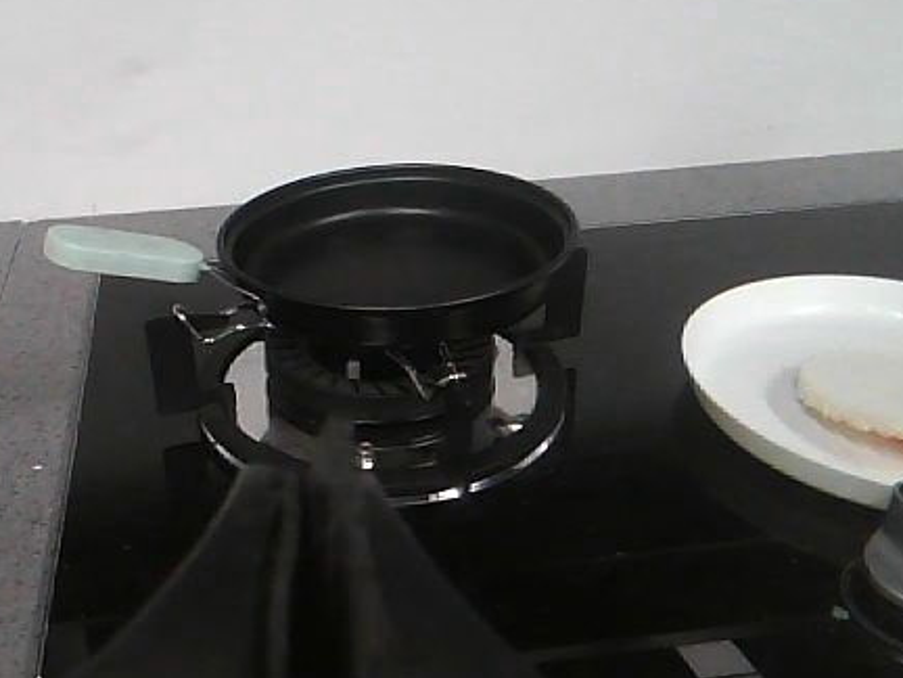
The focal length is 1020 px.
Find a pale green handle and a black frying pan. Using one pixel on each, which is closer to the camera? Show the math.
Pale green handle: at (76, 247), depth ~ 40.0 cm
Black frying pan: at (383, 254), depth ~ 51.8 cm
Comparison: 40.0 < 51.8
Closer to the camera: pale green handle
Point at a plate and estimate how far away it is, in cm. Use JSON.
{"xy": [749, 337], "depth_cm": 52.4}
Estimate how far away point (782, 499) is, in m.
0.429
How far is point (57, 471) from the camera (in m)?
0.473
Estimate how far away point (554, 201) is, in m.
0.491
